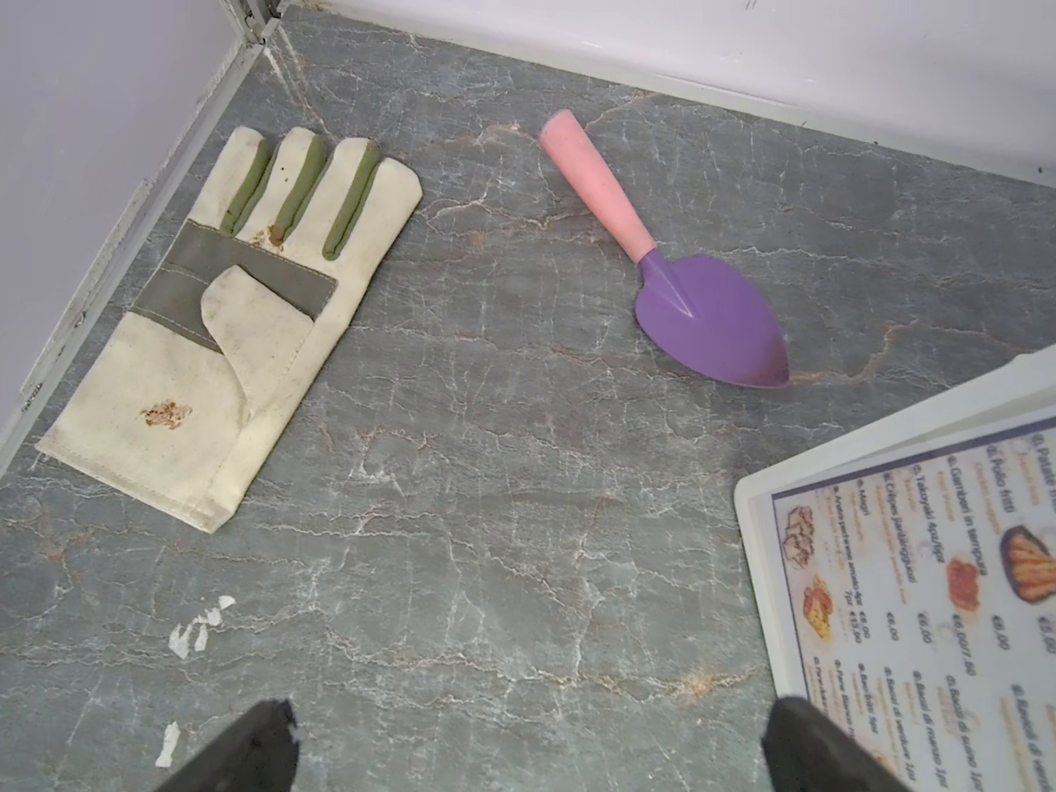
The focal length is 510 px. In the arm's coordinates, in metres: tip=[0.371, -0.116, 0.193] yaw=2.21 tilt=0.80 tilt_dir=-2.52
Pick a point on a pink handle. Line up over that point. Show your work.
Pink handle: pixel (564, 139)
Going straight down, the gripper lands at: (514, 667)
Gap right in the image ~ 0.033 m
Gap up in the image ~ 0.291 m
Image right, in the arm's axes = (cos(yaw), sin(yaw)) = (cos(2.21), sin(2.21)) = (-0.597, 0.803)
Image up, in the arm's axes = (-sin(yaw), cos(yaw)) = (-0.803, -0.597)
Move = gap right * image right + gap up * image up = 0.033 * (-0.597, 0.803) + 0.291 * (-0.803, -0.597) = (-0.253, -0.147) m
Target = tip + move = (0.371, -0.116) + (-0.253, -0.147) = (0.118, -0.263) m
Distance to move = sqrt((-0.253)**2 + (-0.147)**2) = 0.293 m
Already lined up (within 0.02 m)? 0.293 >= 0.02, so no
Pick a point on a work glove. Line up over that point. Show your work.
Work glove: pixel (184, 402)
Going straight down, the gripper lands at: (514, 667)
Gap right in the image ~ -0.202 m
Gap up in the image ~ 0.142 m
Image right, in the arm's axes = (cos(yaw), sin(yaw)) = (cos(2.21), sin(2.21)) = (-0.597, 0.803)
Image up, in the arm's axes = (-sin(yaw), cos(yaw)) = (-0.803, -0.597)
Move = gap right * image right + gap up * image up = -0.202 * (-0.597, 0.803) + 0.142 * (-0.803, -0.597) = (0.007, -0.247) m
Target = tip + move = (0.371, -0.116) + (0.007, -0.247) = (0.378, -0.363) m
Distance to move = sqrt(0.007**2 + (-0.247)**2) = 0.247 m
Already lined up (within 0.02 m)? 0.247 >= 0.02, so no
